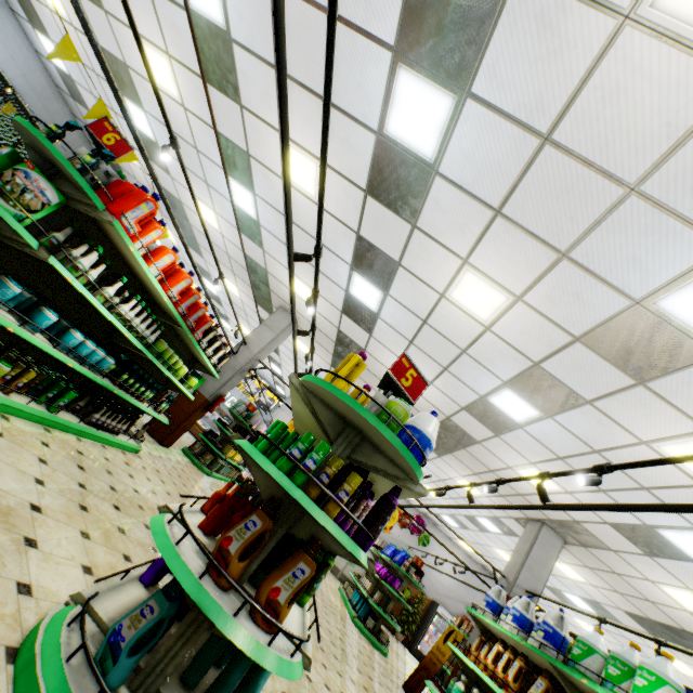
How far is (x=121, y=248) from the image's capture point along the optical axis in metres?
3.66

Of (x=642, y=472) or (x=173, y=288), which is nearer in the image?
(x=173, y=288)

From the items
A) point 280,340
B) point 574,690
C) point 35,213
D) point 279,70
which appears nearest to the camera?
point 279,70

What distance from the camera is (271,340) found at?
1027cm

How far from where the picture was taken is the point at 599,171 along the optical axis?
10.3 feet

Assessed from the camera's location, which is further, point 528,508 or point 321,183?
point 528,508

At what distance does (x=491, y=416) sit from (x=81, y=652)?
22.8 ft

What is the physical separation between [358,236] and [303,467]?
4.77 metres

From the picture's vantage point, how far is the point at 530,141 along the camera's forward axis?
3.32m

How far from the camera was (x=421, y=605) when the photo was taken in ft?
54.2

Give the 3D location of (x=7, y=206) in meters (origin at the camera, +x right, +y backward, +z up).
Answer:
(-2.61, -2.66, 1.08)

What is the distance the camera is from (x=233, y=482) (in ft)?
9.60

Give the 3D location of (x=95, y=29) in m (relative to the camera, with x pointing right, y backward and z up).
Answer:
(-5.05, -6.98, 6.38)

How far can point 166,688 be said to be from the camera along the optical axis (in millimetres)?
1898

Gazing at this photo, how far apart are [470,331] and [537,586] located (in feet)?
23.2

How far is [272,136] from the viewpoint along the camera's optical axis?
570 cm

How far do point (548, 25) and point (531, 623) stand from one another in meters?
6.64

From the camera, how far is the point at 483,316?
5332 millimetres

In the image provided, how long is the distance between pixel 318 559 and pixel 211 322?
4.11m

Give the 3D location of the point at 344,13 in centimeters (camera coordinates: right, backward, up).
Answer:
(-2, -363, 349)

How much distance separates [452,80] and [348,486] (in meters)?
3.84

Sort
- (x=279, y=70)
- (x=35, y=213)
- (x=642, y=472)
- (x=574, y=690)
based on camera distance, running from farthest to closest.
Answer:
(x=642, y=472)
(x=574, y=690)
(x=35, y=213)
(x=279, y=70)

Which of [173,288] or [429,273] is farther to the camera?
[429,273]
